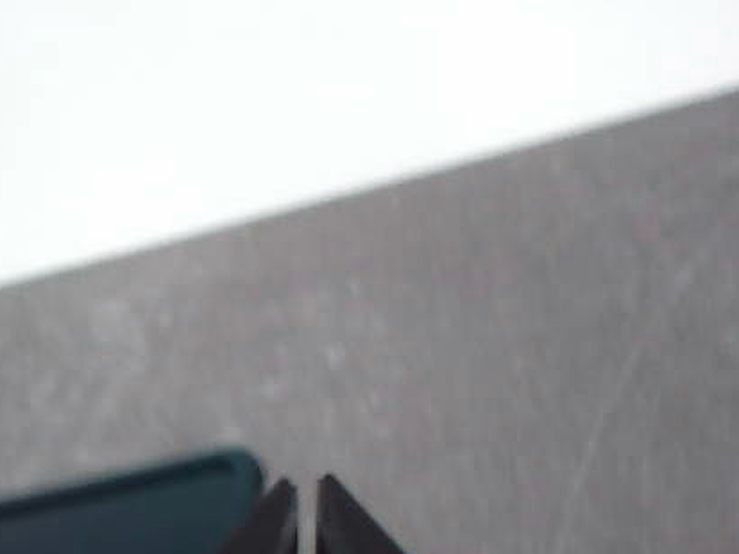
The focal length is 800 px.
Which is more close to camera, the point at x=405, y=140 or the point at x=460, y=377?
the point at x=460, y=377

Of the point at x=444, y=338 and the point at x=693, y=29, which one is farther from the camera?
the point at x=693, y=29

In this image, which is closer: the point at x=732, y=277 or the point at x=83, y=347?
the point at x=732, y=277

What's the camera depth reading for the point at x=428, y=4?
674 millimetres

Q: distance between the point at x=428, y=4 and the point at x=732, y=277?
337 millimetres

